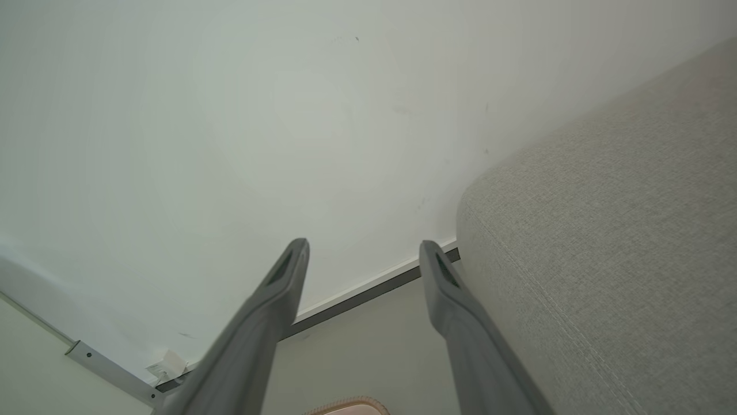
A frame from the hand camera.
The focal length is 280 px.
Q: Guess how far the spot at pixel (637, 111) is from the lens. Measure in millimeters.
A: About 302mm.
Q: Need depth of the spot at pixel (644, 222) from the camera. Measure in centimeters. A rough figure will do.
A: About 21cm.
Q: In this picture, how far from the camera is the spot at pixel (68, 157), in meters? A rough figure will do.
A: About 0.61m.
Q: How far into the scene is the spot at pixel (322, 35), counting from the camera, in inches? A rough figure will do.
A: About 21in.
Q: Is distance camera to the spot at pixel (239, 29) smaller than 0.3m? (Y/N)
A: N.
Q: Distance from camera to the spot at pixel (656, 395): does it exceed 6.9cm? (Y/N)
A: Y.
